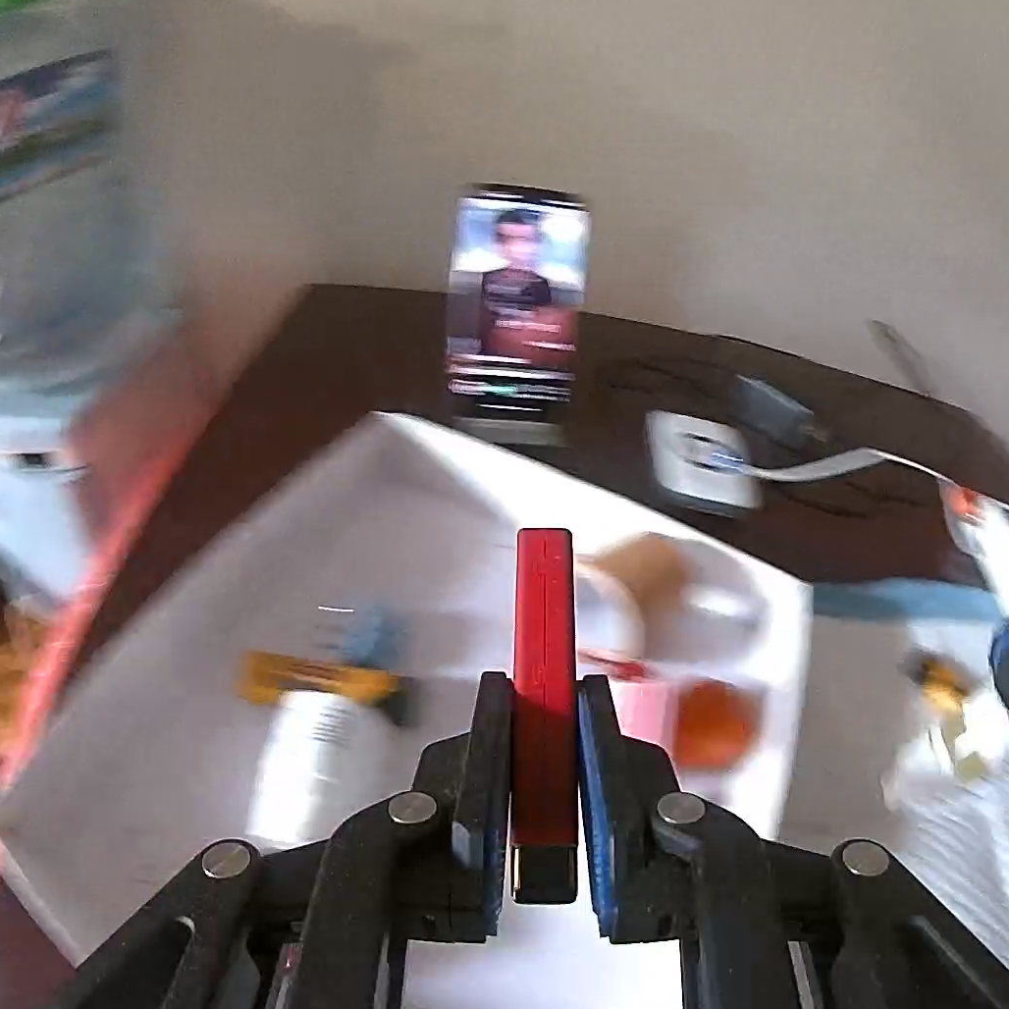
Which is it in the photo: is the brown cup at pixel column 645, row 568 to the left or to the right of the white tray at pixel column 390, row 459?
Right.
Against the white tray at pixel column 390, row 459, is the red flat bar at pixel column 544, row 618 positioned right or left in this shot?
Right.
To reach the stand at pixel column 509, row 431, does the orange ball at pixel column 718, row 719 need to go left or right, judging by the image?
Left.
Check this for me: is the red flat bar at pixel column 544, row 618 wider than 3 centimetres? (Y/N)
N.
